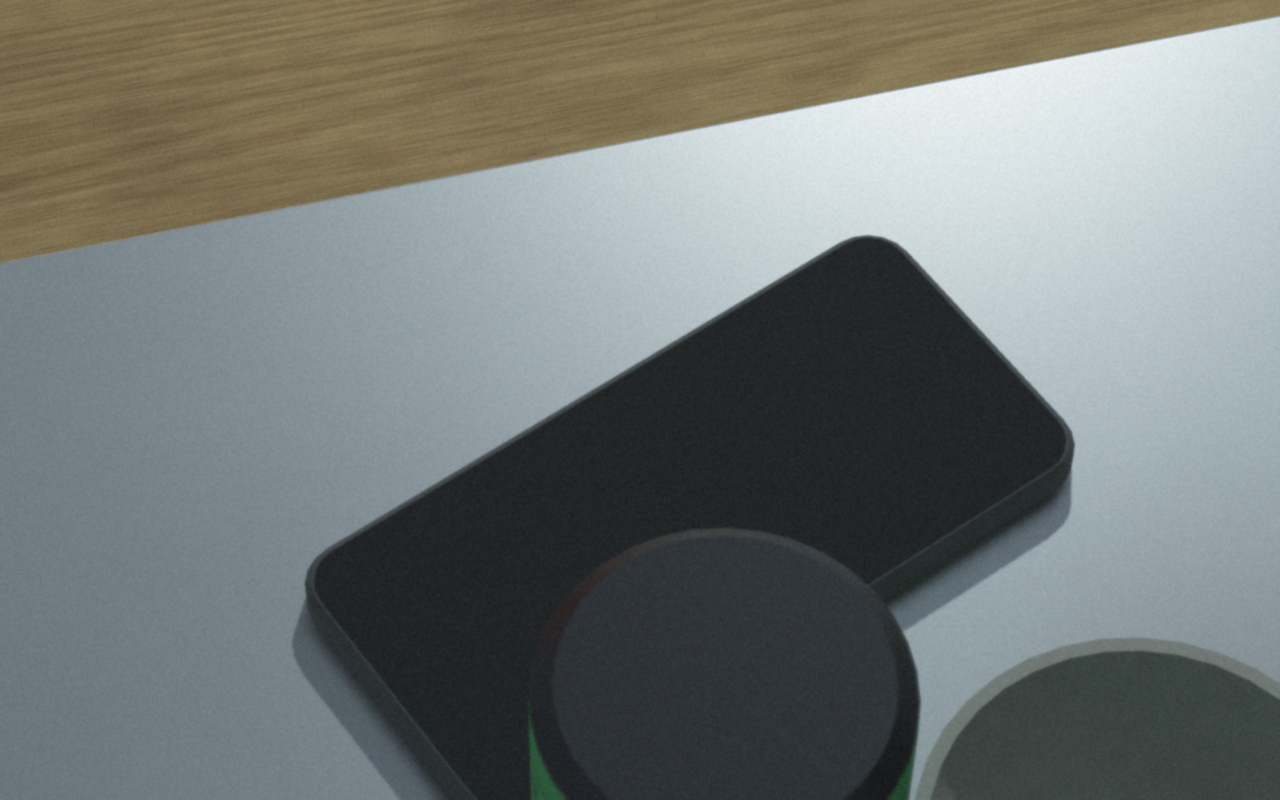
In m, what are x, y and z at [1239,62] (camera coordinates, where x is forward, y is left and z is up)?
(0.891, -0.135, 0.076)

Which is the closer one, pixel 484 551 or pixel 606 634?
pixel 606 634

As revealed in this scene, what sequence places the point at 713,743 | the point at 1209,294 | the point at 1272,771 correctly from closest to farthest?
the point at 713,743 < the point at 1272,771 < the point at 1209,294

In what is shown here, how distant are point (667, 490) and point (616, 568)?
14.3 centimetres

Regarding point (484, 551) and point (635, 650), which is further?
point (484, 551)

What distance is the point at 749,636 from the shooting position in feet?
2.192

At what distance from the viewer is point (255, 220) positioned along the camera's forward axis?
86.5cm

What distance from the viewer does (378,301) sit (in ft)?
2.800

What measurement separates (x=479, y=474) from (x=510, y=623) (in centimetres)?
3.6

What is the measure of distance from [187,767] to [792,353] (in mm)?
155

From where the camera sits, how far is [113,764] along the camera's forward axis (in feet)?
2.596

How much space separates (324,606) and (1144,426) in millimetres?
178

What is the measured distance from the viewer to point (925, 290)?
0.846 metres

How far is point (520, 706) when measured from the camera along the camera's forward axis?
790 millimetres

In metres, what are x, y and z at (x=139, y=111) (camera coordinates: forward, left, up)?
(1.669, 0.211, 0.122)

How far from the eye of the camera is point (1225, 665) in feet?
2.563

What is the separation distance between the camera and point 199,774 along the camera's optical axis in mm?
790
